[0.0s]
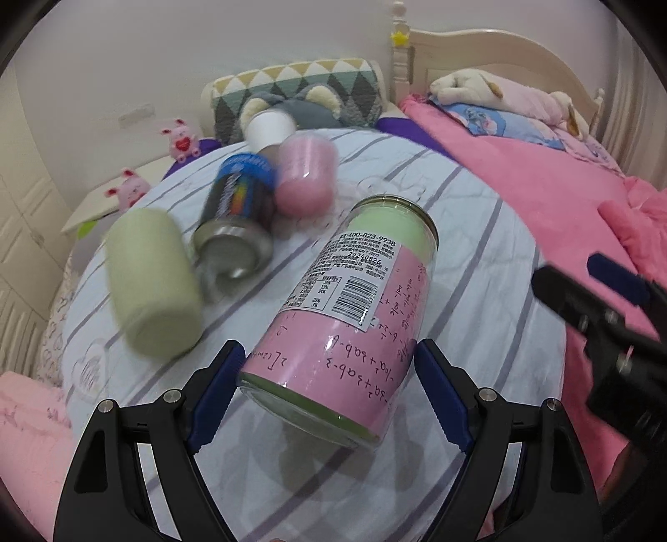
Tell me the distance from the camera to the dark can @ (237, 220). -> The depth is 16.6 centimetres.
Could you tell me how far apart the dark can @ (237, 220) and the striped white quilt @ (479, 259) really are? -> My estimate is 19.5 centimetres.
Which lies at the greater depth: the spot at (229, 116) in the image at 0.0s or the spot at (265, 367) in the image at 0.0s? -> My answer is the spot at (229, 116) in the image at 0.0s.
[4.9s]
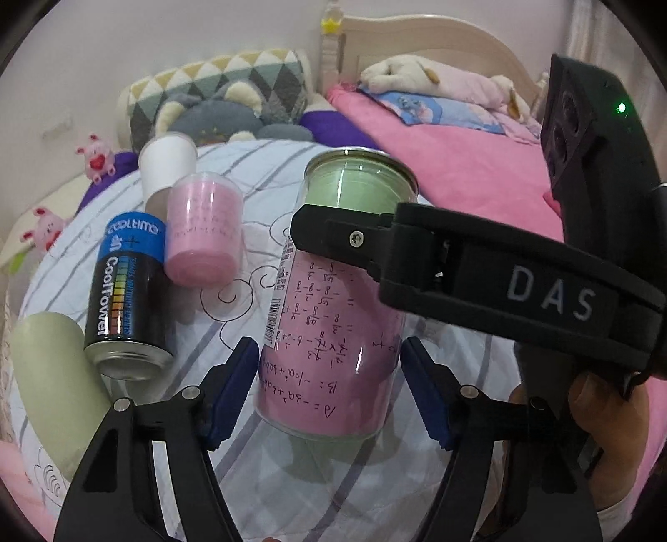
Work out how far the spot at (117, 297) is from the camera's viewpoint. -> It's about 11.2 centimetres away.
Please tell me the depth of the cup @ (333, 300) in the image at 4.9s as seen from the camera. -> Roughly 9.9 centimetres.
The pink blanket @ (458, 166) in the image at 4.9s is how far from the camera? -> Its depth is about 60.1 centimetres.
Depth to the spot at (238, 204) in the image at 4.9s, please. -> 18.5 centimetres.
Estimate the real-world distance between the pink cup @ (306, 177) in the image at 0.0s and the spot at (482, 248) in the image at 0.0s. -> Straight line: 16.8 centimetres.
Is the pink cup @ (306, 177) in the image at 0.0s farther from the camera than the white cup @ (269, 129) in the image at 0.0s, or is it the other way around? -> That's the white cup.
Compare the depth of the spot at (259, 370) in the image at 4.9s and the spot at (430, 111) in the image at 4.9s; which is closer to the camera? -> Pretty sure it's the spot at (259, 370) in the image at 4.9s.
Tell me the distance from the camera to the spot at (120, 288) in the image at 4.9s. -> 11.6 centimetres.
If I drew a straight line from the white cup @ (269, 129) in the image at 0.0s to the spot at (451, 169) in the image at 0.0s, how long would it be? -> That's roughly 23.9 centimetres.
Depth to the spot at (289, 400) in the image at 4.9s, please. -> Estimated at 9.4 centimetres.
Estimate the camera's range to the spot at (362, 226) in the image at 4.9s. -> Roughly 7.7 centimetres from the viewpoint.
